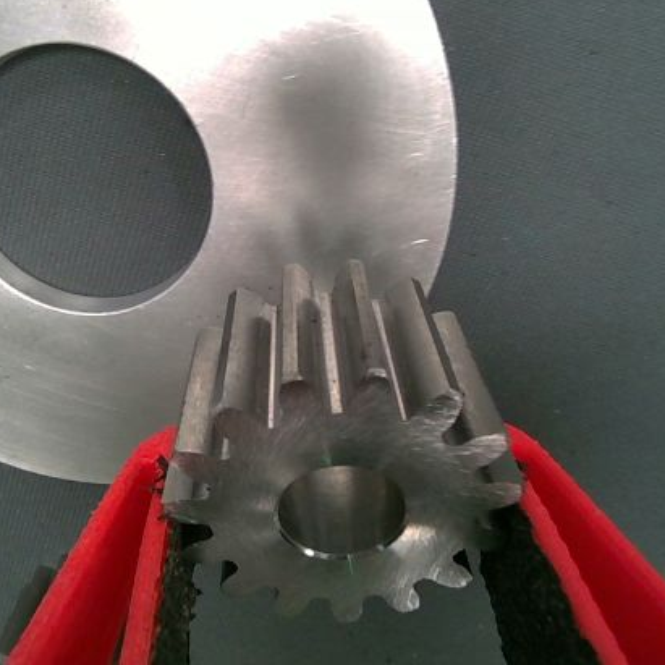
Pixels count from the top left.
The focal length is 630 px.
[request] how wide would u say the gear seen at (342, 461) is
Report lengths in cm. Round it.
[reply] 4
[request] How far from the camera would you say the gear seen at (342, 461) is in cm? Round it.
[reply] 7
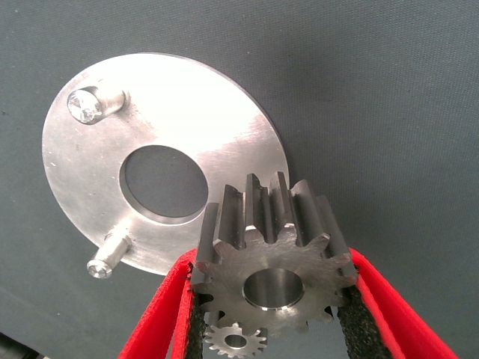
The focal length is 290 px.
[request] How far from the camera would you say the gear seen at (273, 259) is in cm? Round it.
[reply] 7
